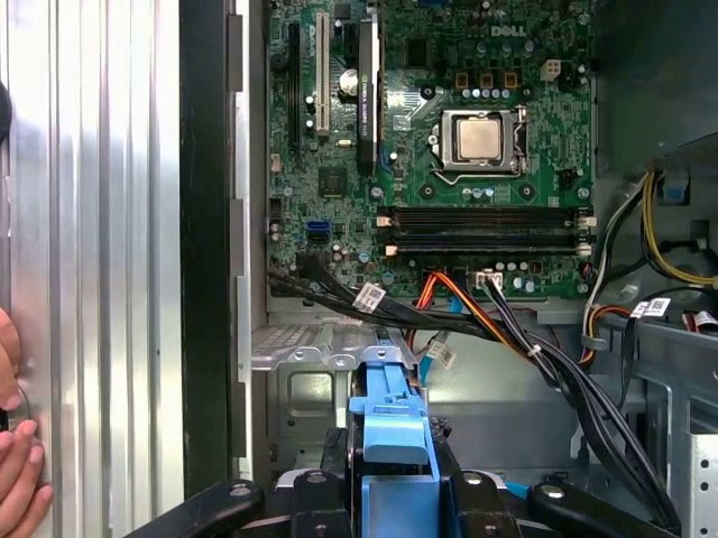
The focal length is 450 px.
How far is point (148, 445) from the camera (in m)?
0.355
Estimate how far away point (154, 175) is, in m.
0.351
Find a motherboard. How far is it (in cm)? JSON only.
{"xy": [430, 120], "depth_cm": 33.2}
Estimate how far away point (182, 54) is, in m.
0.175
